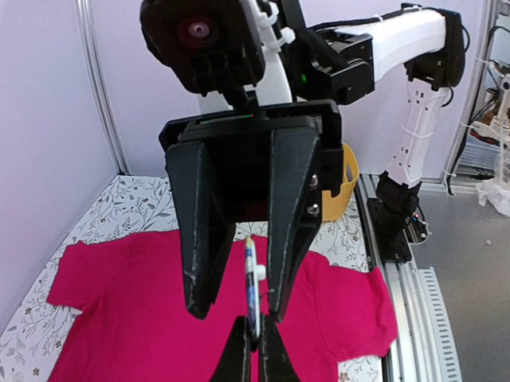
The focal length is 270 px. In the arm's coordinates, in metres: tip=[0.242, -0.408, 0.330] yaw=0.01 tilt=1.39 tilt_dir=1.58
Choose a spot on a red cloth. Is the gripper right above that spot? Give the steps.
Red cloth: pixel (135, 333)
Spot straight below the gripper: (253, 324)
Gap right in the image ≈ -0.208 m
Gap up in the image ≈ 0.120 m (as if seen from straight overhead; perspective puts the point's pixel below the landing spot)
Image right, in the arm's axes = (cos(yaw), sin(yaw)) = (cos(0.01), sin(0.01)) = (1.000, 0.010)
Image up, in the arm's axes = (-sin(yaw), cos(yaw)) = (-0.010, 1.000)
Move = gap right * image right + gap up * image up = -0.208 * (1.000, 0.010) + 0.120 * (-0.010, 1.000) = (-0.209, 0.118) m
Goal = tip + move = (0.242, -0.408) + (-0.209, 0.118) = (0.033, -0.290) m
Distance to move = sqrt((-0.209)^2 + 0.118^2) = 0.240 m
Lined up (within 0.02 m)? 0.240 >= 0.02, so no
